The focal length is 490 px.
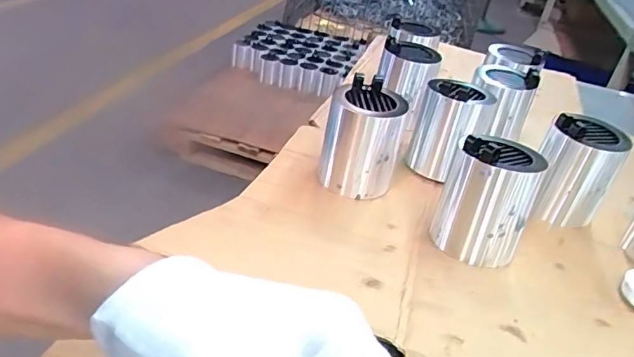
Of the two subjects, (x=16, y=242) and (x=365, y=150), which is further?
(x=365, y=150)

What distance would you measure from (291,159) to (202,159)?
4.748ft

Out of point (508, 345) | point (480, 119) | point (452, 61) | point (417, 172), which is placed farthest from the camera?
point (452, 61)

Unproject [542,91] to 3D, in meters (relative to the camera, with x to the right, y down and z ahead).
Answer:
(0.464, -0.180, 1.007)

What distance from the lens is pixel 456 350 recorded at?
0.33 meters

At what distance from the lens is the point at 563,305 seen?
17.28 inches

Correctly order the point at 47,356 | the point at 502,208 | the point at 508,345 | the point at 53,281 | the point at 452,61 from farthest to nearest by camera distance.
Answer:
the point at 452,61 → the point at 502,208 → the point at 508,345 → the point at 47,356 → the point at 53,281

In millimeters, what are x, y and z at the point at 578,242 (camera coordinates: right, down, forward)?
(311, 76, 583)

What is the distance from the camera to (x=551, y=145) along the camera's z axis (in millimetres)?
573

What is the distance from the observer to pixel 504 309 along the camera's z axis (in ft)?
1.33

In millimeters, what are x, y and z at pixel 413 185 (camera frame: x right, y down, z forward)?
(129, 9, 650)

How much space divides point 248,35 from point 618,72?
180.5 centimetres

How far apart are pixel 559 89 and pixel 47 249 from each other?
104.0 centimetres

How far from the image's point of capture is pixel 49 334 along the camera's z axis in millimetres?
215

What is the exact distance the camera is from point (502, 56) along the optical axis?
30.68 inches

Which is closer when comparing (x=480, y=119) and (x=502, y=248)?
(x=502, y=248)

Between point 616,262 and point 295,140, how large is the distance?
0.42 meters

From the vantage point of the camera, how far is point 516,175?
0.46 meters

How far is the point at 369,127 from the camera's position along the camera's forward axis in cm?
54.3

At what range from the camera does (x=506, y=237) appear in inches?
19.10

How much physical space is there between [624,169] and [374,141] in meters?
0.59

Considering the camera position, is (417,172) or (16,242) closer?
(16,242)

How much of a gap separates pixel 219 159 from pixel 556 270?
159.5 cm
